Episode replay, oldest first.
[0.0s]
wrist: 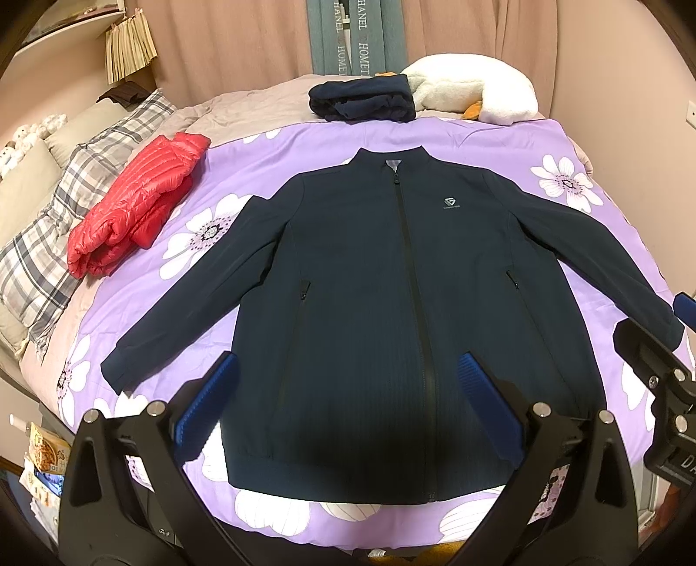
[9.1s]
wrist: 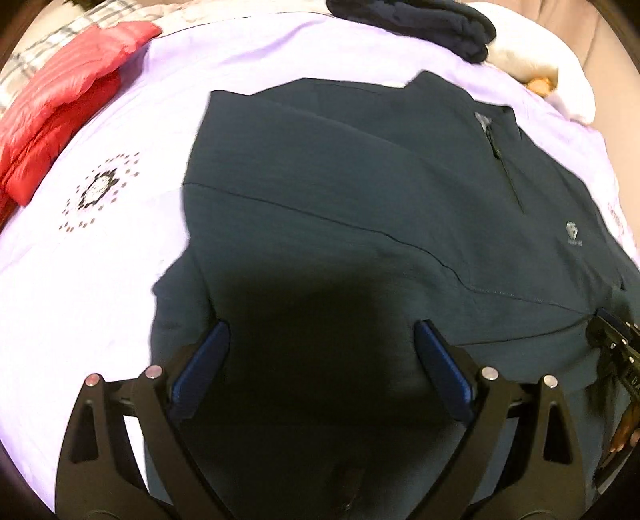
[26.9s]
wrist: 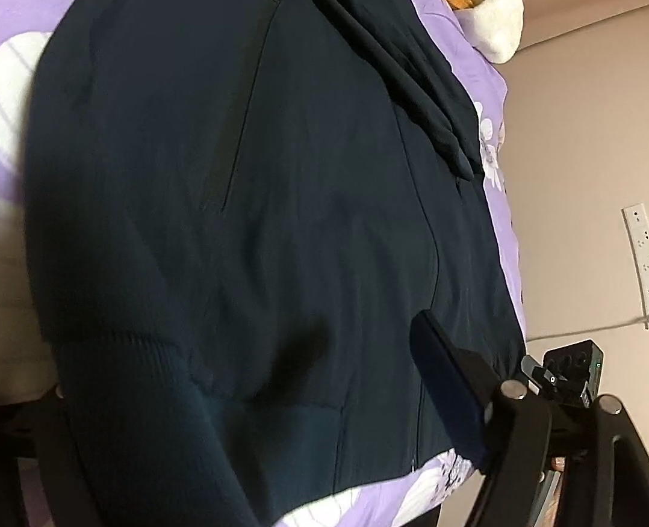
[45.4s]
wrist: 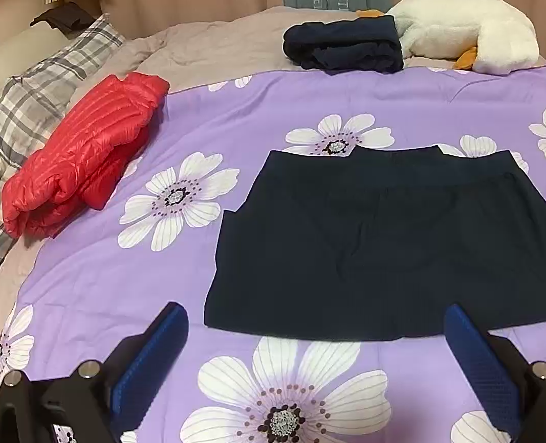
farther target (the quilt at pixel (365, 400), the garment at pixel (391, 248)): the garment
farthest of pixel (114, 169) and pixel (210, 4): pixel (210, 4)
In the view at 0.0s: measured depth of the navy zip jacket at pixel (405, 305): 355 mm
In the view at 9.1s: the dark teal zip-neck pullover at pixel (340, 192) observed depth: 141 mm
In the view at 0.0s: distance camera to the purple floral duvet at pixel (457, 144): 644 mm
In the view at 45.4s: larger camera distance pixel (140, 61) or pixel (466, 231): pixel (140, 61)
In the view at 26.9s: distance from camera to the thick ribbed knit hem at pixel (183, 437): 61 mm
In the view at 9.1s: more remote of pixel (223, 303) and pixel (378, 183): pixel (378, 183)
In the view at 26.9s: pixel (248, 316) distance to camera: 120 mm
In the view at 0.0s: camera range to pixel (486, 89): 575 mm
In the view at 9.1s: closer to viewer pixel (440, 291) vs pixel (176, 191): pixel (440, 291)
